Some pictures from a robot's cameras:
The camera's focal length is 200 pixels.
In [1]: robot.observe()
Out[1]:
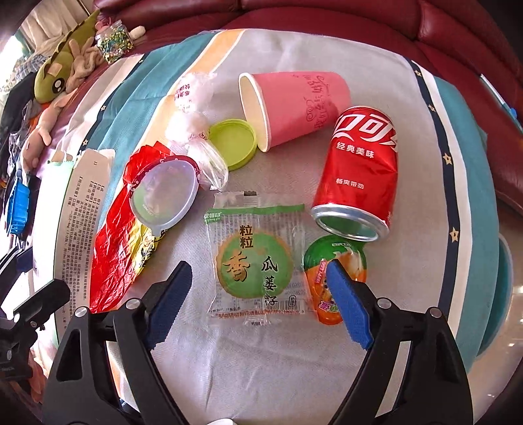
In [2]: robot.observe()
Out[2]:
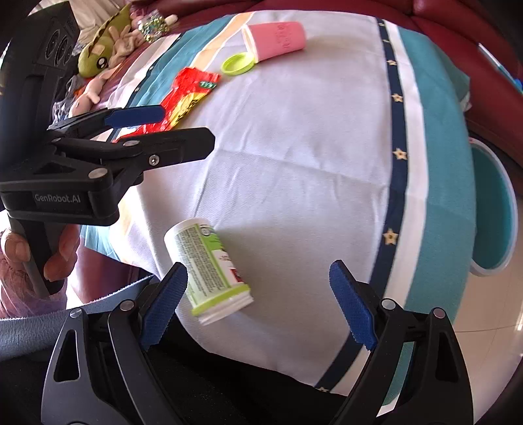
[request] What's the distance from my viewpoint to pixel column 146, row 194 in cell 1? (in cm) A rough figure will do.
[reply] Looks like 16 cm.
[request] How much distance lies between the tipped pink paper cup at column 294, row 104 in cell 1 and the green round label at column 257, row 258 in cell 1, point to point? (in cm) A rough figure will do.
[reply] Looks like 11 cm.
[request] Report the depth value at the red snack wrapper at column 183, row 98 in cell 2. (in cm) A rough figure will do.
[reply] The depth is 28 cm.
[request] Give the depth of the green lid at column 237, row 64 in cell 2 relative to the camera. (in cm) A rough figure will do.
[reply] Roughly 27 cm from the viewpoint.
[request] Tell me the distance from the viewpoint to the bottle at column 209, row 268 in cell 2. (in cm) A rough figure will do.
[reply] That's 15 cm.
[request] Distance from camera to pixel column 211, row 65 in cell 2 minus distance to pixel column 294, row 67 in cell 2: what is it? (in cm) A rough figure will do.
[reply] Roughly 6 cm.
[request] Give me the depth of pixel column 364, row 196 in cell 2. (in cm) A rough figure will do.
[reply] Estimated at 17 cm.
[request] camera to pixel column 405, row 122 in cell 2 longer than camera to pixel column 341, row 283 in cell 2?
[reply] Yes.
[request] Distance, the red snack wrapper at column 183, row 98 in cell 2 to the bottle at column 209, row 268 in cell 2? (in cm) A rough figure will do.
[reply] 28 cm or so.
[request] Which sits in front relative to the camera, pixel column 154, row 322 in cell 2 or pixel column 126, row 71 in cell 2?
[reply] Going with pixel column 154, row 322 in cell 2.
